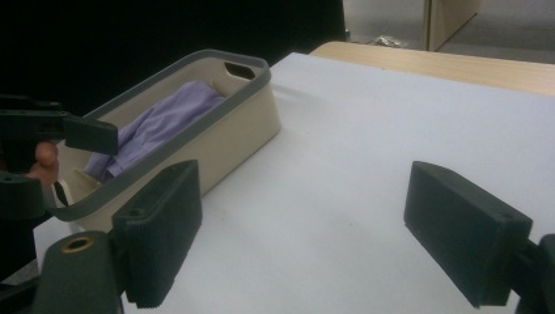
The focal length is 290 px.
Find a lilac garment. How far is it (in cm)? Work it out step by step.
Pixel: (179, 107)
Edges: (88, 173), (210, 88)
Size in the image = √((210 − 88)² + (173 − 88)²) = 149 px
Physical size ≈ 20.9 cm
Depth = focal length × physical size ÷ size in the image = 290 × 20.9 ÷ 149 = 40.7 cm
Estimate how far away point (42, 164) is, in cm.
20.8
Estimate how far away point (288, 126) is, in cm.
38.4
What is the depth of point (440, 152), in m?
0.281
